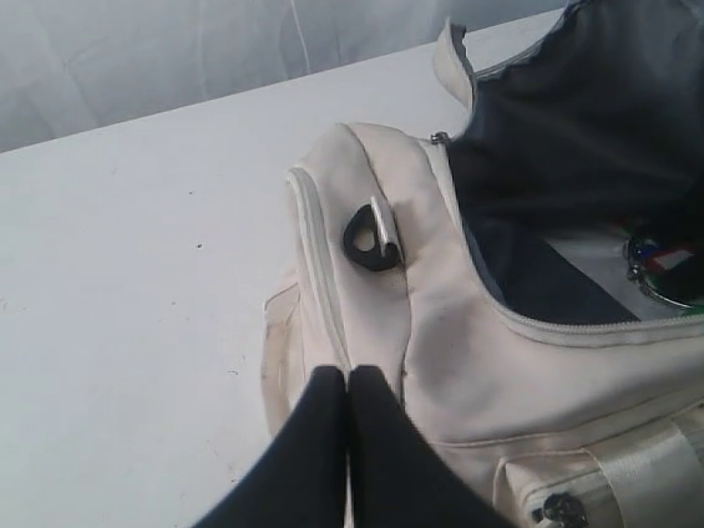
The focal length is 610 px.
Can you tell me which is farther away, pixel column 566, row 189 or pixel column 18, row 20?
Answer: Pixel column 18, row 20
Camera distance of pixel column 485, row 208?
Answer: 411 millimetres
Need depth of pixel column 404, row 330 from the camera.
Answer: 280 millimetres
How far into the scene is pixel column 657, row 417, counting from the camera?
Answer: 258 millimetres
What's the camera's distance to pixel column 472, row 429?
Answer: 249 millimetres
